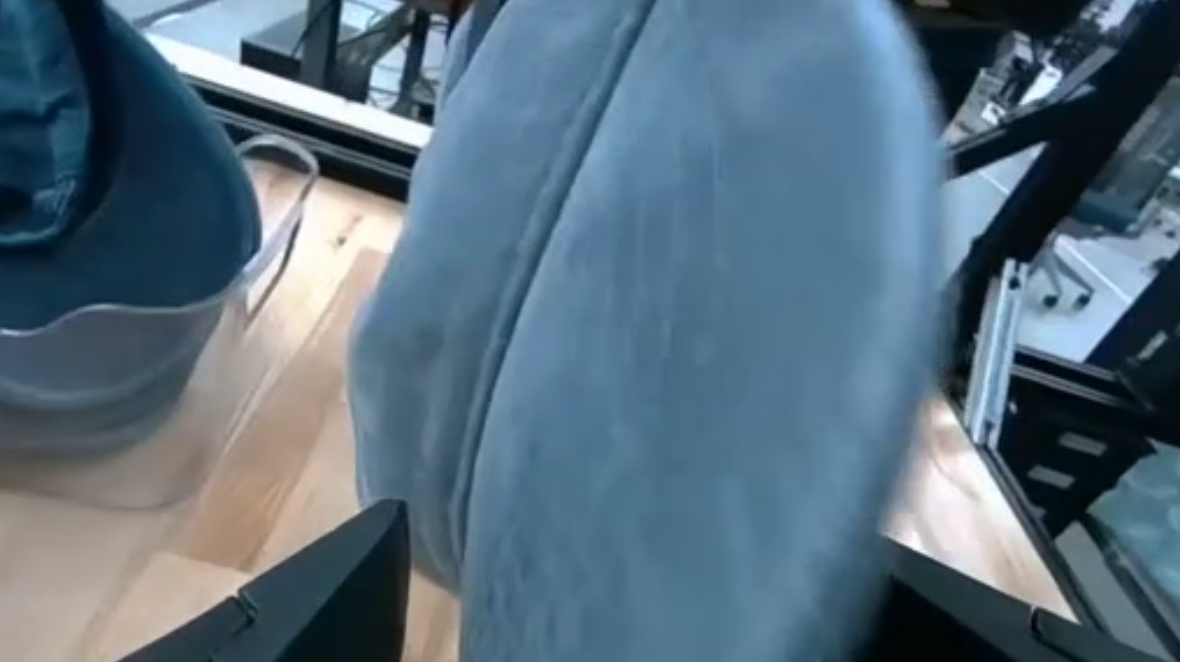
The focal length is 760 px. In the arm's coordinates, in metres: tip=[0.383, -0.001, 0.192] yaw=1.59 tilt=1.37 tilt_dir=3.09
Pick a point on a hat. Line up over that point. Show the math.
Hat: at (40, 221)
Spot straight below the gripper: below the picture
Gap right in the picture ≈ -0.216 m
Gap up in the picture ≈ 0.229 m
Picture right, in the arm's axes = (cos(yaw), sin(yaw)) = (cos(1.59), sin(1.59)) = (-0.019, 1.000)
Picture up, in the arm's axes = (-sin(yaw), cos(yaw)) = (-1.000, -0.019)
Move = gap right × picture right + gap up × picture up = -0.216 × (-0.019, 1.000) + 0.229 × (-1.000, -0.019) = (-0.225, -0.220) m
Target = tip + move = (0.383, -0.001) + (-0.225, -0.220) = (0.158, -0.221) m
Distance to move = √((-0.225)² + (-0.220)²) = 0.315 m
Already lined up (within 0.02 m)? 0.315 ≥ 0.02, so no
